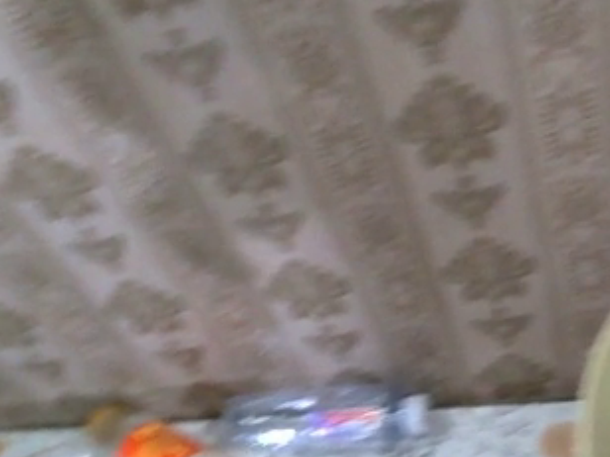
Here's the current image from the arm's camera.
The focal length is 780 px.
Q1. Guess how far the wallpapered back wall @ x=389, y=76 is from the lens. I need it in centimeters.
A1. Roughly 45.7 centimeters

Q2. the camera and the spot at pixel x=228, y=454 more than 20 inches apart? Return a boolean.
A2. True

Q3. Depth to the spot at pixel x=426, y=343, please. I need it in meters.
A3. Roughly 0.628 meters

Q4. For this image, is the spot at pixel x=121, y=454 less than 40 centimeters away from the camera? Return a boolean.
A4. False

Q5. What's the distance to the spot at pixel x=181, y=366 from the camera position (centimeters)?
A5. Roughly 70.9 centimeters

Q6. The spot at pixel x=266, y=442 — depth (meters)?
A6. Roughly 0.692 meters

